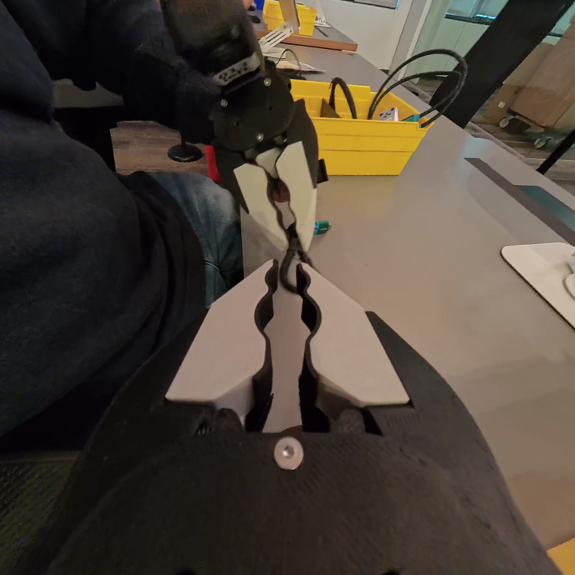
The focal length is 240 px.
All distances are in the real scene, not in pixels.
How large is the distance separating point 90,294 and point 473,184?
69.5cm

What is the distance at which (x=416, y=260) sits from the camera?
1.173 ft

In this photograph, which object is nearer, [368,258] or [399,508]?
[399,508]

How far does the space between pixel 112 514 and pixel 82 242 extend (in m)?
0.182

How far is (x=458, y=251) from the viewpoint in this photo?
382 millimetres

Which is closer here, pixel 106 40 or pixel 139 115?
pixel 106 40

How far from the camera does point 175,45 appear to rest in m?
0.133

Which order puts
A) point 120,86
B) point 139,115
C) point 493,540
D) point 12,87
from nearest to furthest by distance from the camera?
point 493,540 < point 12,87 < point 120,86 < point 139,115

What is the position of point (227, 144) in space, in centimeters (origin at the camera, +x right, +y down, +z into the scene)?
(-5.2, -12.5, 21.1)

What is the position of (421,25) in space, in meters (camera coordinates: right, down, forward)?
(2.037, -3.990, 3.675)

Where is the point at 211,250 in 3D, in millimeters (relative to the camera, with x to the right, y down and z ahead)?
(-111, -55, 355)

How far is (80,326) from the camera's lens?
0.161m

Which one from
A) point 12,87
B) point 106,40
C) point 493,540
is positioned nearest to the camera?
point 493,540

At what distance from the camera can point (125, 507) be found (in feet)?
0.139

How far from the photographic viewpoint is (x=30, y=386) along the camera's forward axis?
0.137 meters

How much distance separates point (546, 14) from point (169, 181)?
1347 millimetres

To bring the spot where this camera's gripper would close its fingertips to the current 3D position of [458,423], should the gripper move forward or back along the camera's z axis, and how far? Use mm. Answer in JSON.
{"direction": "back", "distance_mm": 94}

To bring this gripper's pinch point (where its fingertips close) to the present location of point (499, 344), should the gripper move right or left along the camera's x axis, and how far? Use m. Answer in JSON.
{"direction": "right", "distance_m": 0.247}

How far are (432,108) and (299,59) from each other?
3.541 feet

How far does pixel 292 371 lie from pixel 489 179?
0.657 metres

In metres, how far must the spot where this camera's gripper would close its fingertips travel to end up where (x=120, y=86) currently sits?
0.360

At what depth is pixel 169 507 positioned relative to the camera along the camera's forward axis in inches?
1.66

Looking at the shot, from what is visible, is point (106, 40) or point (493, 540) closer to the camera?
point (493, 540)

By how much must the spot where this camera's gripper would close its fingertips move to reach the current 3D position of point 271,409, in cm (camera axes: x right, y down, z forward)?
(-1.5, 12.3, 6.1)

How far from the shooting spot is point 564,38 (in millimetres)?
2433

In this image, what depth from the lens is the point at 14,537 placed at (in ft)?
0.360

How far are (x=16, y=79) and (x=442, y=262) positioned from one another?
18.56 inches
